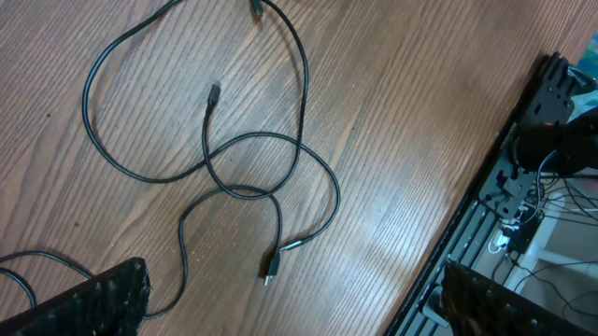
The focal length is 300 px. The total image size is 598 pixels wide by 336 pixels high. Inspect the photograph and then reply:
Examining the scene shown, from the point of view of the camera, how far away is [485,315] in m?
0.075

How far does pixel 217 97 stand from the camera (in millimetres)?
357

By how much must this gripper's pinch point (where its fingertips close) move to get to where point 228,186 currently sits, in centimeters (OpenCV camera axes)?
(-8.6, -1.2, 27.1)

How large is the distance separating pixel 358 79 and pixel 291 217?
0.199m

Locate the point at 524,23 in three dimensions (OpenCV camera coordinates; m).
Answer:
(0.334, -0.215, 0.447)

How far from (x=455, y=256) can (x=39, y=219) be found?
1.685 feet

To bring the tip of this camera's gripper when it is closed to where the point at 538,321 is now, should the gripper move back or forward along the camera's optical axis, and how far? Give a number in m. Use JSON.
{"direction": "back", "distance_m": 0.035}

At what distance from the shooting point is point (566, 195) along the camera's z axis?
1492mm

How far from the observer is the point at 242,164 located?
1.208 feet

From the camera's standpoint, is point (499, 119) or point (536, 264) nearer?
point (499, 119)

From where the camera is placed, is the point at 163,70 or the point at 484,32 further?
the point at 484,32

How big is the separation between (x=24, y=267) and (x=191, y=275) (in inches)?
6.74

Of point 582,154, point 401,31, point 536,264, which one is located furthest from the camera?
point 536,264

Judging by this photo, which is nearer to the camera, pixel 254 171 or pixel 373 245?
pixel 254 171

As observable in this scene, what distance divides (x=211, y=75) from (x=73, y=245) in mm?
245

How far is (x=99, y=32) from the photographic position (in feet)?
1.074

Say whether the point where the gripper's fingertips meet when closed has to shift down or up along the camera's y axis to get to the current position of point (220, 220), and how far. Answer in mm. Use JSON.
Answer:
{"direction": "down", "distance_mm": 29}

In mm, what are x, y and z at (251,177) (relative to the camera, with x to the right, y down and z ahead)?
(-59, 12, 372)

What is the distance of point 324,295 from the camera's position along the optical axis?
1.316 feet

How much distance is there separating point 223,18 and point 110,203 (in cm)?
24.8

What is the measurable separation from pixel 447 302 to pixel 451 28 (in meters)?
0.438

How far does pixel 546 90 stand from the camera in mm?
439

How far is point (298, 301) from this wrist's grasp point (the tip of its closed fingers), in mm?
329

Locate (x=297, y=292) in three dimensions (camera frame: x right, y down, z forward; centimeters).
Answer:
(-0.4, 16.1, 39.3)

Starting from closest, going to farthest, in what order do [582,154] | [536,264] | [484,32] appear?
[582,154] → [484,32] → [536,264]

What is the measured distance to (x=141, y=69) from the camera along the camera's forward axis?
338mm

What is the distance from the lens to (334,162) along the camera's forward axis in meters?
0.394
